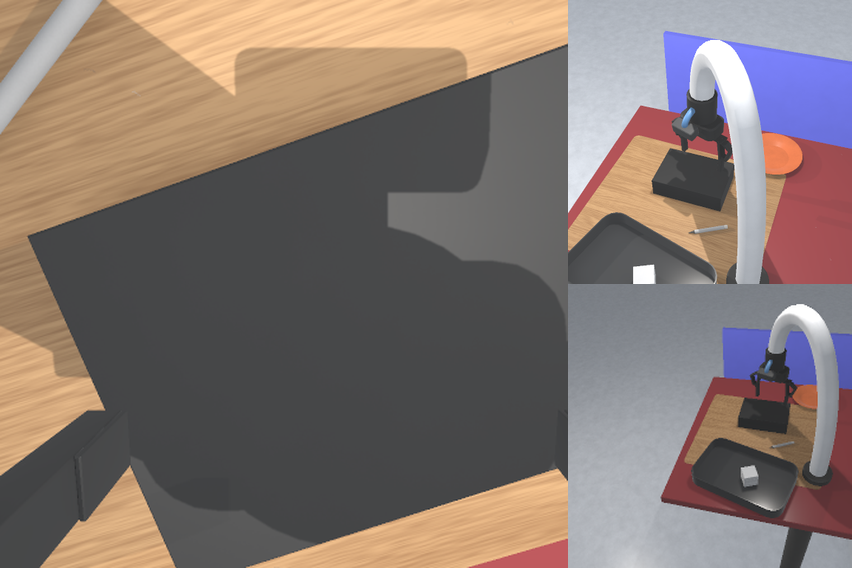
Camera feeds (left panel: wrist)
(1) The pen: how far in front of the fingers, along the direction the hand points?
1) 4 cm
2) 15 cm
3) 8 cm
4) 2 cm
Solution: 3)
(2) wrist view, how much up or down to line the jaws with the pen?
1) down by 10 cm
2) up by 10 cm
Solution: 2)
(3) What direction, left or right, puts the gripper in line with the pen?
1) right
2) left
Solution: 2)
